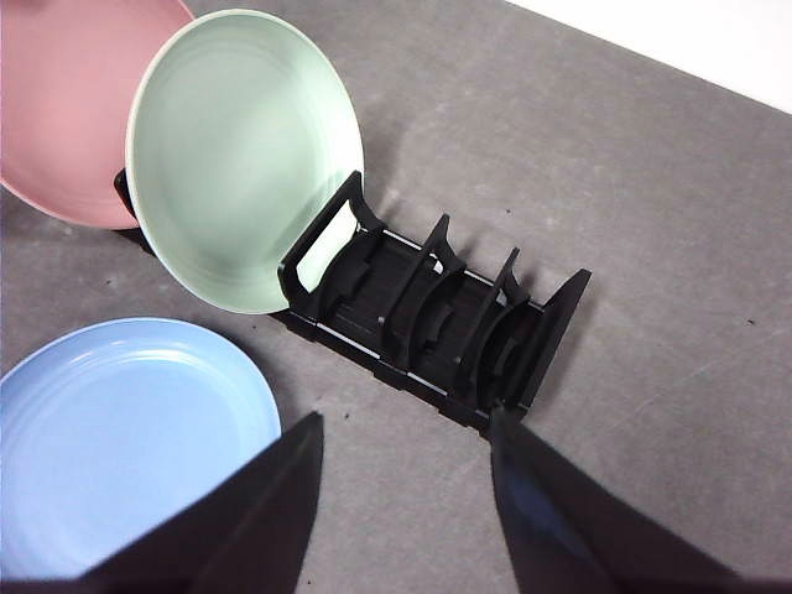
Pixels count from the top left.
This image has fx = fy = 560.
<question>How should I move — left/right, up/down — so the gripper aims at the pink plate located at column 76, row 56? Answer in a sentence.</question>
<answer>Go 24.3 cm to the left and 8.7 cm up.</answer>
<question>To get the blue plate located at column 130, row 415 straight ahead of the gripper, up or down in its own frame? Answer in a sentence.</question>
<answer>To aim directly at the blue plate located at column 130, row 415, the end effector must shift, in its own frame, down.</answer>
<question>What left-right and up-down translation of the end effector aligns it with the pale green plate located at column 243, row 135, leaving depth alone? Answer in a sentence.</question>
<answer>Move 11.5 cm to the left and 3.4 cm up to align with the pale green plate located at column 243, row 135.</answer>
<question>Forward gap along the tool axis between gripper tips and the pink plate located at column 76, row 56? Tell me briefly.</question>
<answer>Estimated 34.5 cm.</answer>
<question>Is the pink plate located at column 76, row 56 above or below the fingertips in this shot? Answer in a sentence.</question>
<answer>The pink plate located at column 76, row 56 appears above the fingertips in the shot.</answer>
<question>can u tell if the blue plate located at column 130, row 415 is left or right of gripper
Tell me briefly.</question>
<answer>Hmm, left.</answer>
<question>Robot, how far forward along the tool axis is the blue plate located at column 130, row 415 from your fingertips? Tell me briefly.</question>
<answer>About 22.8 cm along the axis.</answer>
